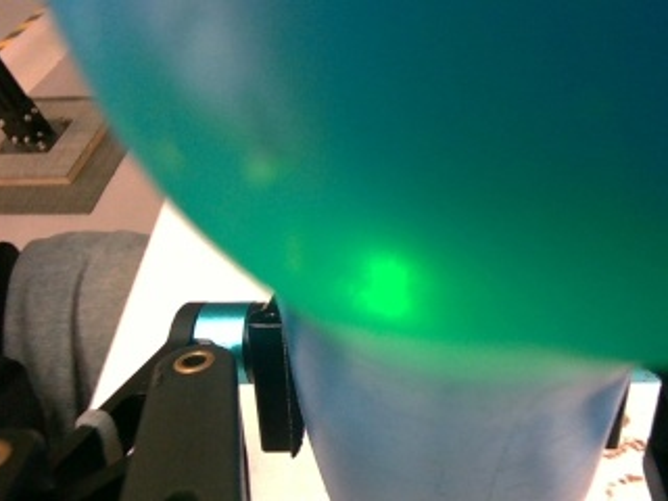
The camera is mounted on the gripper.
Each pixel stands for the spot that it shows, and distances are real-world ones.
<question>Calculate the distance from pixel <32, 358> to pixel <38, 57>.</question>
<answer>203.2 cm</answer>
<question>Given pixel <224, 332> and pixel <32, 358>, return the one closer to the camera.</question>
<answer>Pixel <224, 332></answer>
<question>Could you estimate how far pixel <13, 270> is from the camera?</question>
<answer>39.8 cm</answer>
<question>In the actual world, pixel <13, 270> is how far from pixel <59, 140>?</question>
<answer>129.1 cm</answer>
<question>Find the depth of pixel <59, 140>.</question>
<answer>149.0 cm</answer>
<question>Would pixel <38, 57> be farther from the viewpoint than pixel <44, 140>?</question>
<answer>Yes</answer>
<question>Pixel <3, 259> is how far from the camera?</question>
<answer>40.6 cm</answer>
